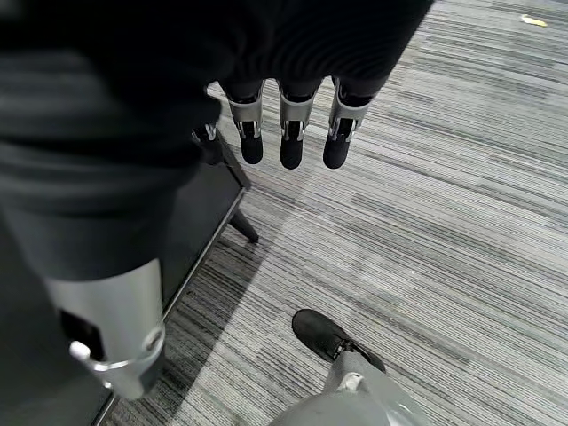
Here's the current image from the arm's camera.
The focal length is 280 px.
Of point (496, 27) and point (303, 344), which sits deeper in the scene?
point (496, 27)
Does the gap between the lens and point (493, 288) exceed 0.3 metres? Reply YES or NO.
YES
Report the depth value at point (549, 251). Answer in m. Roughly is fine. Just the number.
0.50
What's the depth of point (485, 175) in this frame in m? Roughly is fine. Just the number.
0.57
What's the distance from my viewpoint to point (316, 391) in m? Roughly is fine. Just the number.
0.50
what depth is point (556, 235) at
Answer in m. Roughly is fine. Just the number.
0.50
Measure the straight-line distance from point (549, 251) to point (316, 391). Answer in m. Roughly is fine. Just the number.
0.49
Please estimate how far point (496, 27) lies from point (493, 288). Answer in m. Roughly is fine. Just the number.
0.68
